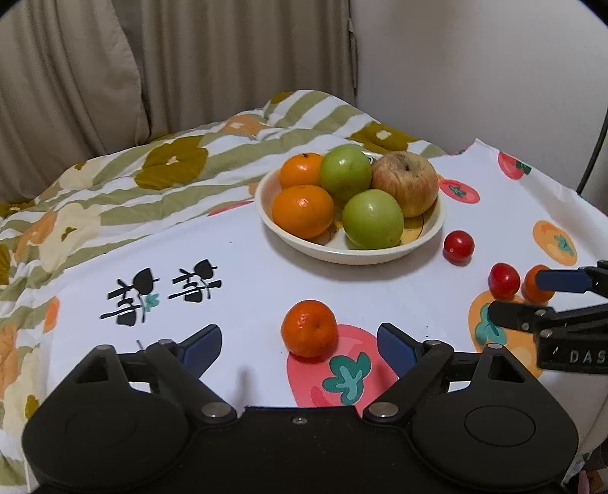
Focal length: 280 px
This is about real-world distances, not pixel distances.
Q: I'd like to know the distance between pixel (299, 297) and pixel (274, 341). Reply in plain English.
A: Somewhere around 4.4cm.
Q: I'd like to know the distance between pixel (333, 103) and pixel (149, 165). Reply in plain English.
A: Somewhere around 70.8cm.
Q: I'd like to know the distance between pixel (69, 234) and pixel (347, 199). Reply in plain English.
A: Somewhere around 78.4cm.
